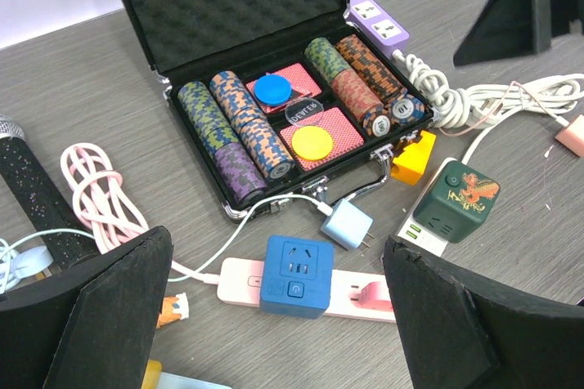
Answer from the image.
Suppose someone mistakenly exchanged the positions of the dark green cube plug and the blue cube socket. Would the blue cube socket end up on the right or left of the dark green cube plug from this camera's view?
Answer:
right
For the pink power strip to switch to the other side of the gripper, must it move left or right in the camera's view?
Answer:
left
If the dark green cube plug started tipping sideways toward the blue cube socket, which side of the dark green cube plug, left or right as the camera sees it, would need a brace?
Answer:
left
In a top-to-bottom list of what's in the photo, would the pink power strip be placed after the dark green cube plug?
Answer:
yes
